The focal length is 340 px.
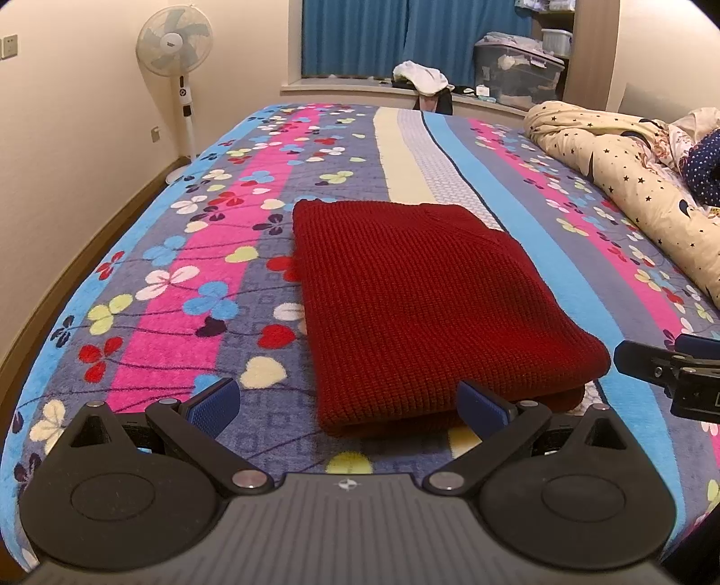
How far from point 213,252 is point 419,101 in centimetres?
188.8

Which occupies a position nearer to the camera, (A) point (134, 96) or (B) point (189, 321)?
(B) point (189, 321)

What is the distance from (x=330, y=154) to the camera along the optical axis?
79.4 cm

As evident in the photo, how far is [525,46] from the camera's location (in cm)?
157.1

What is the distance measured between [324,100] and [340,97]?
10.3 centimetres

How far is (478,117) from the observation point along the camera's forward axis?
5.993 ft

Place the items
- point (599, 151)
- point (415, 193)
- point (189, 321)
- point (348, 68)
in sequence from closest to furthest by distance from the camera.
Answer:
point (189, 321) → point (415, 193) → point (599, 151) → point (348, 68)

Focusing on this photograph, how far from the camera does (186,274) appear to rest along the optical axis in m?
0.395

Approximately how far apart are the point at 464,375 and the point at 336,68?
107.38 inches

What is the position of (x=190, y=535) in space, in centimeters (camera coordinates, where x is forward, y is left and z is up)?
(4.1, 2.7, -3.9)

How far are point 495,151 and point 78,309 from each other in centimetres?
121.4

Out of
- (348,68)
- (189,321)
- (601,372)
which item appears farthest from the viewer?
(348,68)

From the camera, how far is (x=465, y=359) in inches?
9.00

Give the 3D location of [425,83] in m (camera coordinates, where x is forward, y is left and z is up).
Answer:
(1.731, -0.460, 1.349)

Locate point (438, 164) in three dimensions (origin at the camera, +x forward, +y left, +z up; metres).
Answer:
(0.790, -0.225, 0.349)

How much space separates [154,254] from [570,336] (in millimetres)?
522

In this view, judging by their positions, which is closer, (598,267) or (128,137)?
(598,267)

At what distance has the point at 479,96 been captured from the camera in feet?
6.073

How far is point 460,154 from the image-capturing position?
90.1 cm

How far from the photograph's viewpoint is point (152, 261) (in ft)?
1.361

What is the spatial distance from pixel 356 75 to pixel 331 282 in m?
2.602

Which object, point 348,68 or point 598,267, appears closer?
point 598,267

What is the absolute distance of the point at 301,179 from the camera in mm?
649
